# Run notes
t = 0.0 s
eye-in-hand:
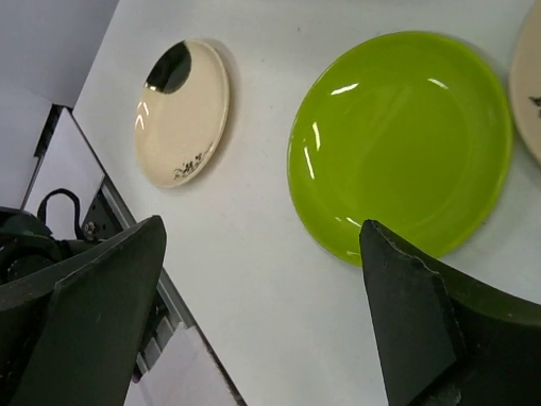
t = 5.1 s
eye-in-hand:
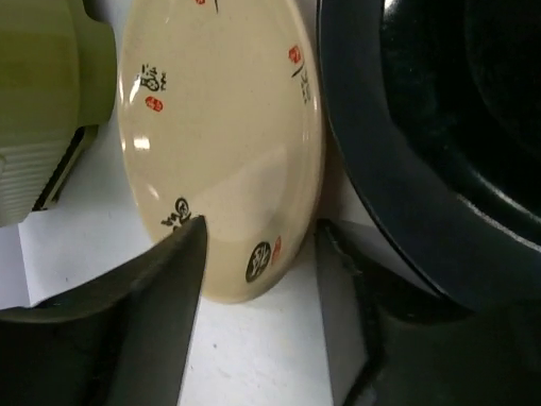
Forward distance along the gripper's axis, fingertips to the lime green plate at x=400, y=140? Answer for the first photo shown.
I'd say 11.0 cm.
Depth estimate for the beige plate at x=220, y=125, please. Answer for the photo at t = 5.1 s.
The depth is 18.5 cm.
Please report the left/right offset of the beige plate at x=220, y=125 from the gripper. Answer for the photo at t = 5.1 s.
2.0 cm left, more or less.
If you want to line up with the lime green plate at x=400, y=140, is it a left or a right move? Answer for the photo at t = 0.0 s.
Right, no doubt.
